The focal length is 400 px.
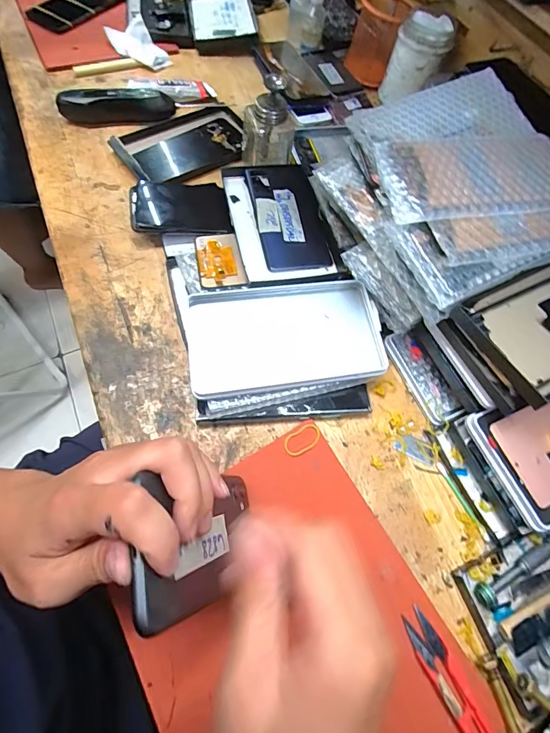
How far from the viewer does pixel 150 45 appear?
0.554m

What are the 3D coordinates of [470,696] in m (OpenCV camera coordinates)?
(0.139, 0.230, 0.317)

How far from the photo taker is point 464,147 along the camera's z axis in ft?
1.072

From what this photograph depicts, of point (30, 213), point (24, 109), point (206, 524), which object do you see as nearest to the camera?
point (206, 524)

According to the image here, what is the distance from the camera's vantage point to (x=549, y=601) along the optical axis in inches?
13.45

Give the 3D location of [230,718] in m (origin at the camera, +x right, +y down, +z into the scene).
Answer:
(-0.017, 0.135, 0.177)

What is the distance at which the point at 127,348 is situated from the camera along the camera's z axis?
1.306 feet

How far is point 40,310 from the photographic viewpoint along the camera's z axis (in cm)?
113.9

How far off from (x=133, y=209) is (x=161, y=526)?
1.166 ft

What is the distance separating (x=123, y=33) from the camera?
53.3 centimetres

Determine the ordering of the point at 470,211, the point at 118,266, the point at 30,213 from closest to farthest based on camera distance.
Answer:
the point at 470,211
the point at 118,266
the point at 30,213

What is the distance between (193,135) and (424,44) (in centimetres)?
32.1

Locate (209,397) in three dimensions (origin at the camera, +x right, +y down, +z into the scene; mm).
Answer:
(-57, 23, 357)

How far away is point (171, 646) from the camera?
316mm

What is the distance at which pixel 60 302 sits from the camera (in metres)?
1.159

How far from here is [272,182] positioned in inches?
18.31

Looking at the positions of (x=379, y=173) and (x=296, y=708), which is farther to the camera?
(x=379, y=173)

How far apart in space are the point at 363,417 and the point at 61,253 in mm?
361

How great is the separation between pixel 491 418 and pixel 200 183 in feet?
1.364

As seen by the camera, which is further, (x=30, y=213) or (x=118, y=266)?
(x=30, y=213)

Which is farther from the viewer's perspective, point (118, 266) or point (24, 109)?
point (24, 109)

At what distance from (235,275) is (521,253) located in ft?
0.857

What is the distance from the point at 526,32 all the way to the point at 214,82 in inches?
17.47
